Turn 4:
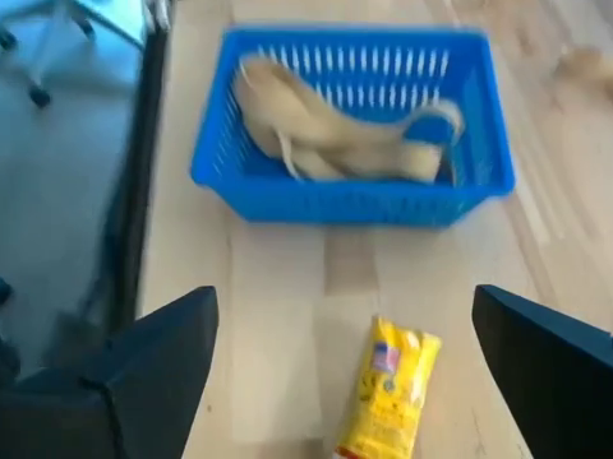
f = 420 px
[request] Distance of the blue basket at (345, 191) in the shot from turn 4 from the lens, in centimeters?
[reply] 19.4
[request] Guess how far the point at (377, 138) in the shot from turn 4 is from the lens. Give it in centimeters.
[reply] 24.4
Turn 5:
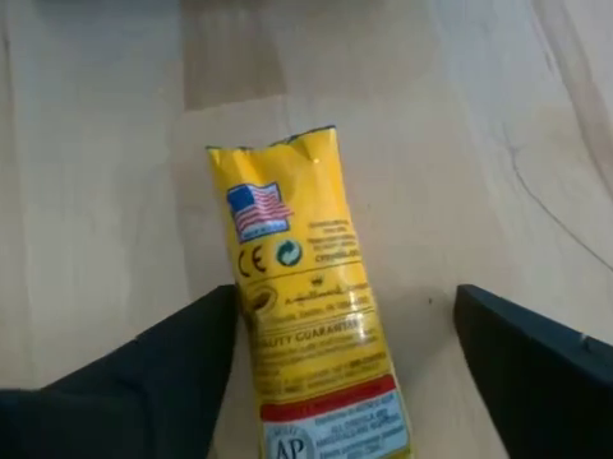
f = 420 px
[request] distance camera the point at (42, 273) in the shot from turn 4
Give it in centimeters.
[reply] 104.5
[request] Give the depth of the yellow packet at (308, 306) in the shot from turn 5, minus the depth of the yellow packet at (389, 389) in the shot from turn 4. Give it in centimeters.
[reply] -9.5
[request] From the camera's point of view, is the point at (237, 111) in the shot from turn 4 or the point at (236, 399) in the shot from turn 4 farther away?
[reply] point at (237, 111) in the shot from turn 4
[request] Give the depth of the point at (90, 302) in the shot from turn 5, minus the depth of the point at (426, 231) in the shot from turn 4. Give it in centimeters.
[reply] -13.3
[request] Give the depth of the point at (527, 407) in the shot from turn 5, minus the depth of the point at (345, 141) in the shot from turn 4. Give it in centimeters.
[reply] -17.3
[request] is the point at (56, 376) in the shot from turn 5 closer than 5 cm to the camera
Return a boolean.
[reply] False
